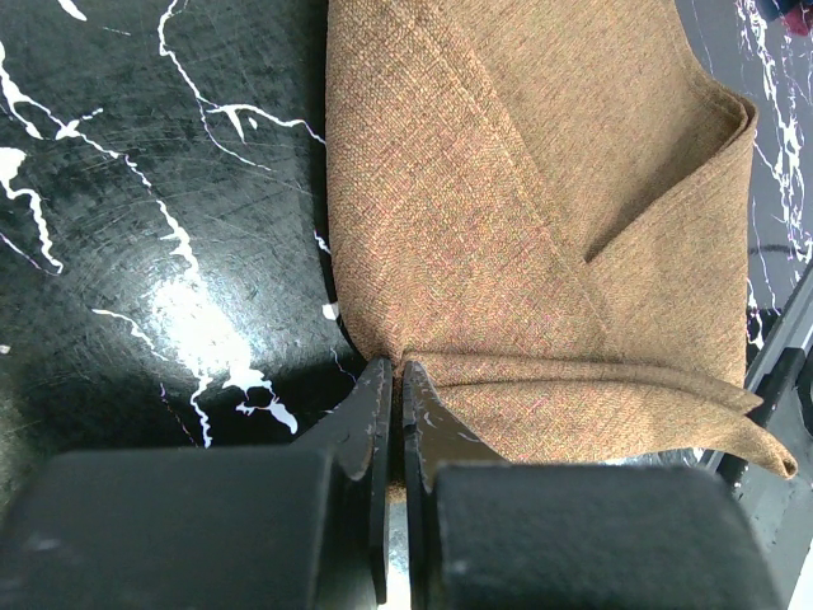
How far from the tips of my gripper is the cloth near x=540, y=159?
Approximately 10.2 cm
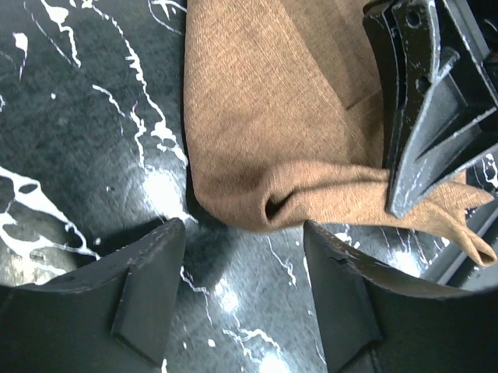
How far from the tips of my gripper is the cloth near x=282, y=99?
Approximately 8.9 cm
